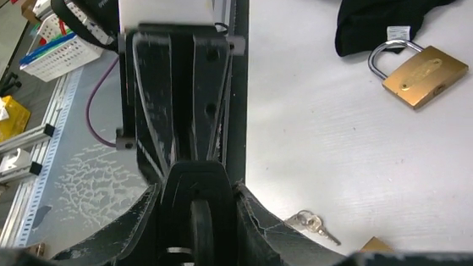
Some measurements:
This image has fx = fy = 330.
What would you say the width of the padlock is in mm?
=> 67
